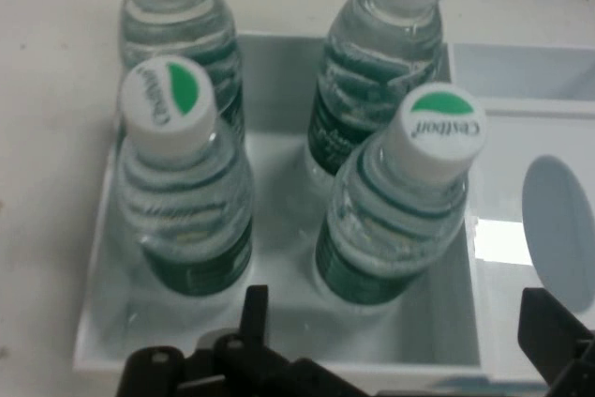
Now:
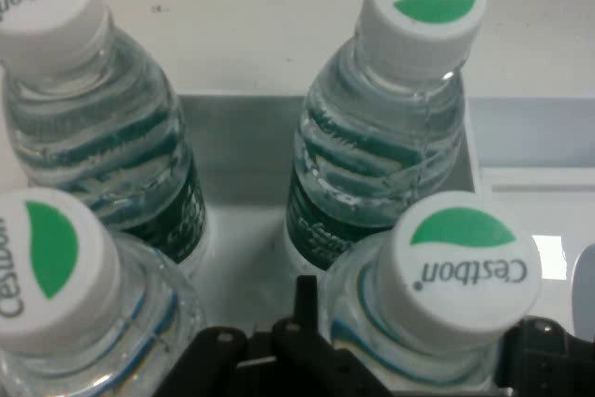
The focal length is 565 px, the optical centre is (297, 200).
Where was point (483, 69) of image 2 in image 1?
[474, 32]
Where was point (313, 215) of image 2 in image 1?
[331, 124]
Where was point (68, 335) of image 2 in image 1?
[190, 143]
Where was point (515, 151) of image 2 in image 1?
[494, 94]
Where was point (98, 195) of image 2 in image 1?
hidden
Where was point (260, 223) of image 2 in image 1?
[286, 148]
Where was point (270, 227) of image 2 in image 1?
[293, 151]
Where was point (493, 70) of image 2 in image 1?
[483, 33]
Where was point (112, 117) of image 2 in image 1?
[197, 34]
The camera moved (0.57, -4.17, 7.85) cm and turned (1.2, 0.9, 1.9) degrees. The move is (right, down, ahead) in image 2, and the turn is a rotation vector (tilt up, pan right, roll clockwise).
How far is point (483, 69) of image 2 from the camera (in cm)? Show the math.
Match in image 1: (474, 32)
Lens distortion: small
Without the rotation = (474, 32) rotated by (-1.2, -0.9, -1.9) degrees = (458, 40)
Disparity in y = 40 - 69 = -29 px
Pixels from centre = 40 - 200 = -160 px
Depth = (focal length · move down - pixels from centre · move ahead) / disparity = (565 · (-4.17) - (-160) · 7.85) / (-29) = (-2356.05 - (-1256)) / (-29) = -1100.05 / (-29) = 37.9 cm
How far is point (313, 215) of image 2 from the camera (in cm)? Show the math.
Match in image 1: (331, 124)
Lens distortion: small
Without the rotation = (331, 124) rotated by (-1.2, -0.9, -1.9) degrees = (320, 135)
Disparity in y = 135 - 215 = -80 px
Pixels from centre = 135 - 200 = -65 px
Depth = (focal length · move down - pixels from centre · move ahead) / disparity = (565 · (-4.17) - (-65) · 7.85) / (-80) = (-2356.05 - (-510.25)) / (-80) = -1845.8 / (-80) = 23.1 cm
